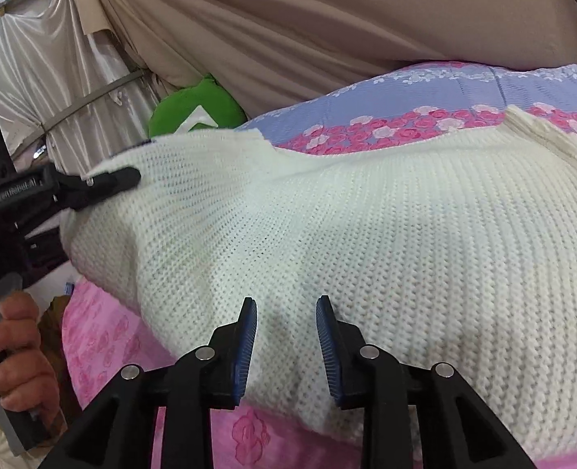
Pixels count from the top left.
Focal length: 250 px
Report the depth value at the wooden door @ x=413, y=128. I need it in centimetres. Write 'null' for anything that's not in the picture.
null
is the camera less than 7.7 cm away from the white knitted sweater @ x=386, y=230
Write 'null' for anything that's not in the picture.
No
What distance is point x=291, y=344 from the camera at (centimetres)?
11.7
